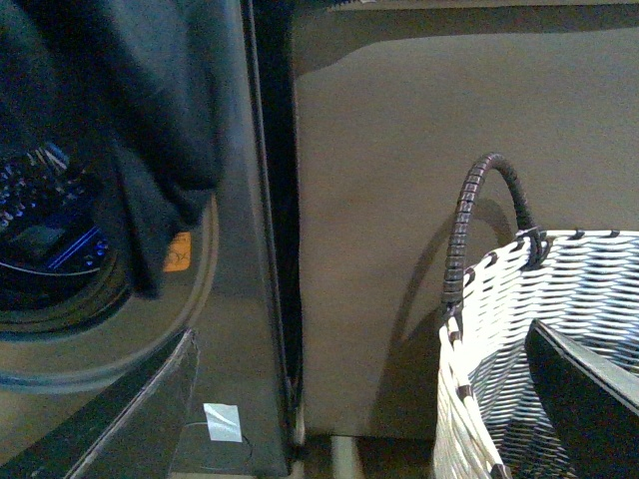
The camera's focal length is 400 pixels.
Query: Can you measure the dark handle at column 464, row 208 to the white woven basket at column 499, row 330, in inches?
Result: 5.8
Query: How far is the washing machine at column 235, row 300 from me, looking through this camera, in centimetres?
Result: 36.6
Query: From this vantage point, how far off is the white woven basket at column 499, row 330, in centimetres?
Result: 31.0
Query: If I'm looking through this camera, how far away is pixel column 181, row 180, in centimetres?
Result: 28.3
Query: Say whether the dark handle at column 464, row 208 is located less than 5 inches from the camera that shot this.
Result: no
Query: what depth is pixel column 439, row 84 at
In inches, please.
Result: 10.8
